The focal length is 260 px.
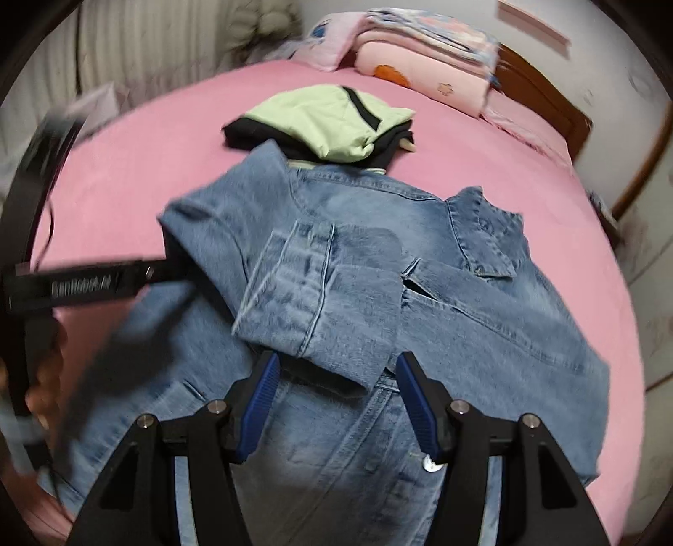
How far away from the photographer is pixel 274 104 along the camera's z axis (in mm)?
373

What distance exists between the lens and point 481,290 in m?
0.262

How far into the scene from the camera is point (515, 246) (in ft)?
1.020

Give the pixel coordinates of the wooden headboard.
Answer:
(542, 105)

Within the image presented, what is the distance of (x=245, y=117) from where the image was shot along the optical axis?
1.113 ft

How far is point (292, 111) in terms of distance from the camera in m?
0.371

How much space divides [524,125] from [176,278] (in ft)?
5.045

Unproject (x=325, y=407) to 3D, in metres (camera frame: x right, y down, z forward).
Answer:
(-0.009, 0.085, 0.172)

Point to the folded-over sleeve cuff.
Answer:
(311, 303)

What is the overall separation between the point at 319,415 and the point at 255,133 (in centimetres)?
38.9

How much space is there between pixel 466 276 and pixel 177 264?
0.282m

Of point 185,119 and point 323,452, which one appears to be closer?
point 323,452

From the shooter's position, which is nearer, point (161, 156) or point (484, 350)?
point (484, 350)

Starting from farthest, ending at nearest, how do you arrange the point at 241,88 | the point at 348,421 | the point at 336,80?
the point at 336,80
the point at 241,88
the point at 348,421

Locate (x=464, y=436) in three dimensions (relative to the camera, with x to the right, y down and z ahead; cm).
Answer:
(3.7, 4.3, 6.0)

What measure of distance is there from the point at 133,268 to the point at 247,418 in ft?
0.332

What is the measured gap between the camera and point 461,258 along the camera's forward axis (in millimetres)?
291

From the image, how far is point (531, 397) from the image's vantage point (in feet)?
0.646

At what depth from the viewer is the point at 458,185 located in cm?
40.3
